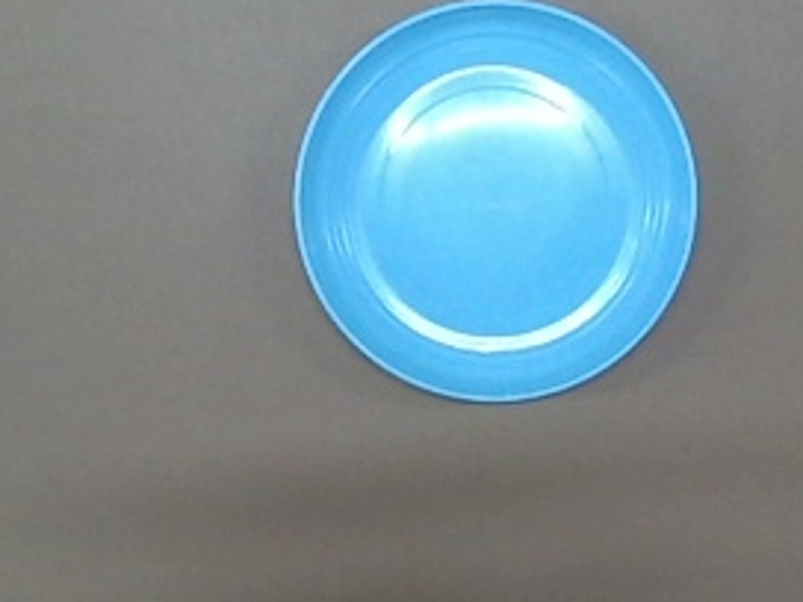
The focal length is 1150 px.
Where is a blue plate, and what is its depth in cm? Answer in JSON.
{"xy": [497, 181], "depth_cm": 58.2}
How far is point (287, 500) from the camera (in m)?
0.60
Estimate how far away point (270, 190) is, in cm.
58.6
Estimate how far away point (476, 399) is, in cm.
57.3
